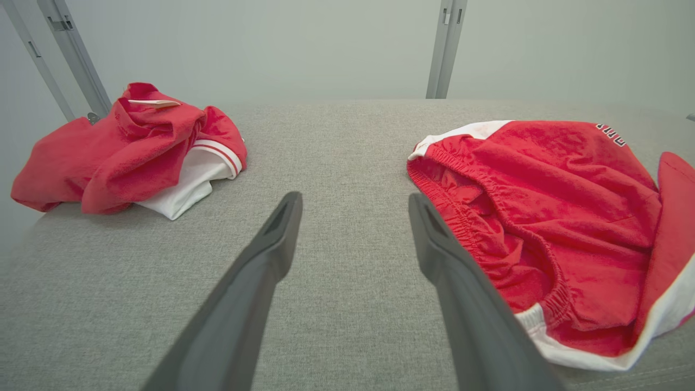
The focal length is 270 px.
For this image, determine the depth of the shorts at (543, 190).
About 254 millimetres
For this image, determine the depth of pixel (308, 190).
About 274 millimetres
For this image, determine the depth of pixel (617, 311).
About 167 millimetres
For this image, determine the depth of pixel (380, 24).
About 703 millimetres
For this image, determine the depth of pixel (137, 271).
About 207 millimetres
